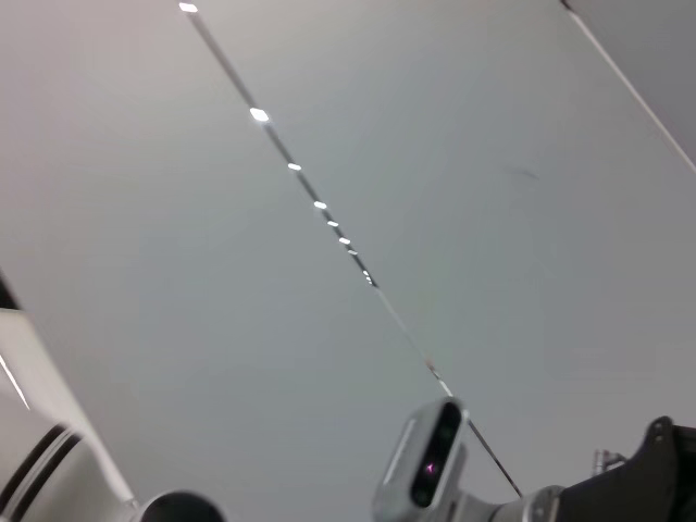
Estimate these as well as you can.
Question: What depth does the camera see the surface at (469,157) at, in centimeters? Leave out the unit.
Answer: 81.0

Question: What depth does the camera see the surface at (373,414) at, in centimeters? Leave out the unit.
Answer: 79.2

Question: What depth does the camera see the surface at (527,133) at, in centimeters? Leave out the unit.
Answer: 80.8

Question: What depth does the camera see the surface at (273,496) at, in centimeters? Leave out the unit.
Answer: 79.1

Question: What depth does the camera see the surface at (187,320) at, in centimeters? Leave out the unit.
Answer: 81.4

